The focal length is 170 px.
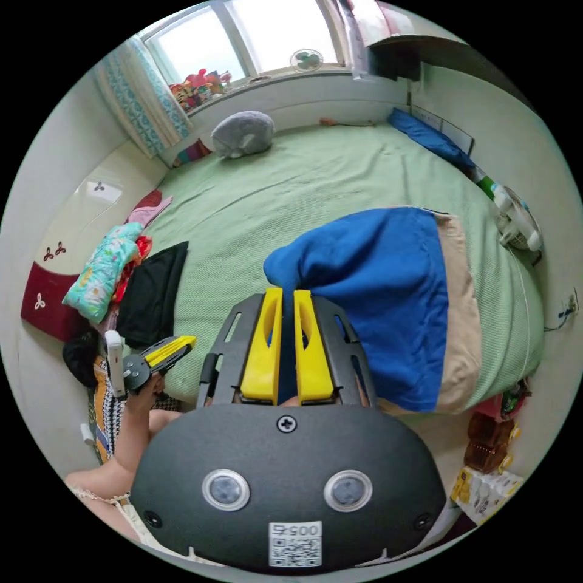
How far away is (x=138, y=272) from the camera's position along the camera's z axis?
0.50 meters

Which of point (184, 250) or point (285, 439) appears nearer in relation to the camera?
point (285, 439)

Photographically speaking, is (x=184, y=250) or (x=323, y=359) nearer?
(x=323, y=359)

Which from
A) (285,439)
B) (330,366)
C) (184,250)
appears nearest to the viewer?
(285,439)

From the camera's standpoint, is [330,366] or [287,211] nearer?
[330,366]

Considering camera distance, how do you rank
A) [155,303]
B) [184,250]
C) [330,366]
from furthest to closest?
[184,250] → [155,303] → [330,366]

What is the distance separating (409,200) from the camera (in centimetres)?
42.0

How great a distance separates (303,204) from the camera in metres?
0.49

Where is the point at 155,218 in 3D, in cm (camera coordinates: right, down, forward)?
(-82.0, -47.0, 78.7)

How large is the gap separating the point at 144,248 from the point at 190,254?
0.44m

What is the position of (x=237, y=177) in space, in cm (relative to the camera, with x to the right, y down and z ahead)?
(-26.1, -58.4, 70.8)

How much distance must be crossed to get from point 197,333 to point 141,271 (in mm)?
386

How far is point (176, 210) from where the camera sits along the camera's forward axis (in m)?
0.74

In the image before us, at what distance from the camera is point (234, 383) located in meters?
0.06

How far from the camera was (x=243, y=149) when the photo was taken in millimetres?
781

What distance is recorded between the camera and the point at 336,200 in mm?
471

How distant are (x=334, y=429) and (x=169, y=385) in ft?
1.90

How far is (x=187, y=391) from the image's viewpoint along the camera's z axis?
0.38m

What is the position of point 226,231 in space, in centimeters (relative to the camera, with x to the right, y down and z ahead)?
(-21.5, -21.7, 53.2)

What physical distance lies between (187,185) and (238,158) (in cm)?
37.0

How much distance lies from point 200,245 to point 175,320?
0.887 feet

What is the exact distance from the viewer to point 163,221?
737mm

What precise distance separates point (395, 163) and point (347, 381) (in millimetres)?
849
